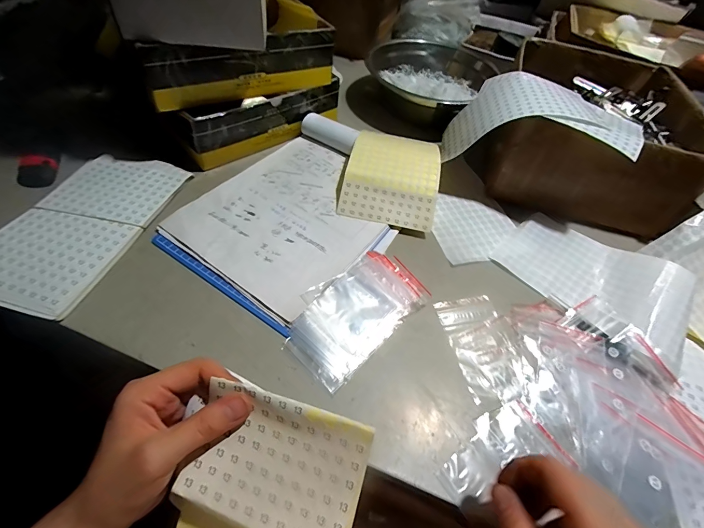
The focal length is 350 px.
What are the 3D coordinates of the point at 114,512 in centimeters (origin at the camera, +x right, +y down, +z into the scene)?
(-14.7, 15.4, 21.4)

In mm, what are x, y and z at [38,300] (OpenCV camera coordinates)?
(-293, 34, 323)

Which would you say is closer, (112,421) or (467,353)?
(112,421)

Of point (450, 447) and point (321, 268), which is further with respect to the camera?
point (321, 268)

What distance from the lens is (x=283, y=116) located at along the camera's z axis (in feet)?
1.66

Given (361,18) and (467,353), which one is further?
(361,18)

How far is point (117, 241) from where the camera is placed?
1.230 feet

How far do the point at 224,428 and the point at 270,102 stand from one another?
16.17 inches

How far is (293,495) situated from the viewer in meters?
0.23

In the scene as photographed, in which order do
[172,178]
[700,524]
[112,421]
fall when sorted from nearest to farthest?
1. [112,421]
2. [700,524]
3. [172,178]

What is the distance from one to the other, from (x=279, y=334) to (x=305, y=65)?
0.37 meters

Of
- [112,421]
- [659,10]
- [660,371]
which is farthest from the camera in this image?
[659,10]

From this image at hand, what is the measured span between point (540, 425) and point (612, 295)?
7.55 inches

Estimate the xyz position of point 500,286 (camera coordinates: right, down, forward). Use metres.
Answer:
(0.175, 0.026, 0.408)

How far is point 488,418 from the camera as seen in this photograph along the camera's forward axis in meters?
0.32

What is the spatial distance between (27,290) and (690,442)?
24.89 inches

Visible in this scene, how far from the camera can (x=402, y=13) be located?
762mm

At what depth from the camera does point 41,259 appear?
34.7 centimetres

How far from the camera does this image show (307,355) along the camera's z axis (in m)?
0.33

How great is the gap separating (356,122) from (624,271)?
502mm

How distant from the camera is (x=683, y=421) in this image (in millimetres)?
327

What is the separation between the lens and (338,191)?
46.0 cm

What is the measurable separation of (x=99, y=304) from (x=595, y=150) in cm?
58.4
